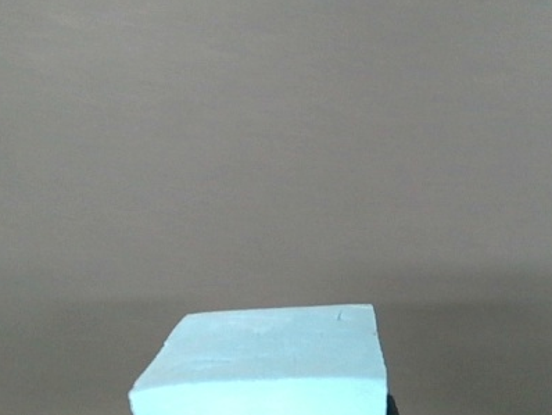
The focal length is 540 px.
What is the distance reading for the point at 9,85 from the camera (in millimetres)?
352

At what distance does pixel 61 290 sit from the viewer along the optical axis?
0.365 m

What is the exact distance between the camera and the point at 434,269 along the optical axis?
1.128 ft

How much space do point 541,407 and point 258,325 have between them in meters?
0.281

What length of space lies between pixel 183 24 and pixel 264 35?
50mm

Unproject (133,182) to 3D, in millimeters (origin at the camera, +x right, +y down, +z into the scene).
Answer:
(-91, -16, 353)

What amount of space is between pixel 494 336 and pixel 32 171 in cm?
32.1

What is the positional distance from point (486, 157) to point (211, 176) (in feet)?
0.572

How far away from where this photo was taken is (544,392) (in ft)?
1.139

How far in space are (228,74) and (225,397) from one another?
252 millimetres

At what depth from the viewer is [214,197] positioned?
0.350 meters

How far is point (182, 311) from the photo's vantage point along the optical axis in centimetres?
36.0

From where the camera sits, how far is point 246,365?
0.434ft

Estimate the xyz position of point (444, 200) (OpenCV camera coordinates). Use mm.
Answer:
(108, -4, 338)

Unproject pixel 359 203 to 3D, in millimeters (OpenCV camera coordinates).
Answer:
(54, -2, 343)

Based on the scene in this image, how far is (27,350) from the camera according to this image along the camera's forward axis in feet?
1.221

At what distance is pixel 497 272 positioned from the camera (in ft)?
1.118

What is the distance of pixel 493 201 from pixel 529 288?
0.206 feet
